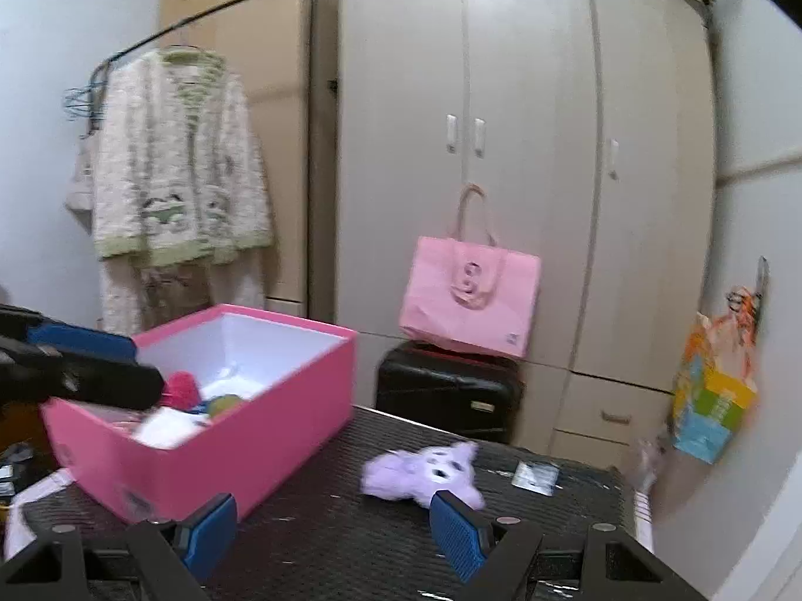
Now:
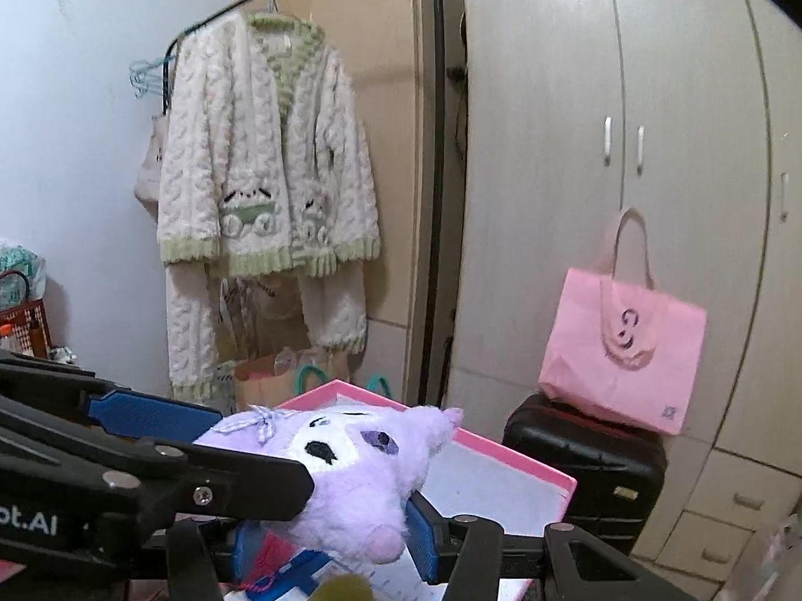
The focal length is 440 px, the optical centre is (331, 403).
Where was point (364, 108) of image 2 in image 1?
[258, 121]
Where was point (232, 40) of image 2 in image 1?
[149, 73]
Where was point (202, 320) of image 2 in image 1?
[130, 303]
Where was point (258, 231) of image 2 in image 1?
[172, 228]
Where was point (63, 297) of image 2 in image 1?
[8, 299]
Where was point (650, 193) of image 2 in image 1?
[489, 170]
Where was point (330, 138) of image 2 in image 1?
[228, 150]
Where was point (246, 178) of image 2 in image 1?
[162, 187]
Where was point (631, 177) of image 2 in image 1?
[472, 160]
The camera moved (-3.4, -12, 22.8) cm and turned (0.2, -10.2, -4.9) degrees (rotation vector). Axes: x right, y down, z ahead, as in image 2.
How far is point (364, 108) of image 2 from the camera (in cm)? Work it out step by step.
In image 1: (258, 121)
Lens distortion: too large to triangulate
Depth ≈ 100.5 cm
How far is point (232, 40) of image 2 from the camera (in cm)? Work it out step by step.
In image 1: (149, 73)
Lens distortion: too large to triangulate
Depth ≈ 68.0 cm
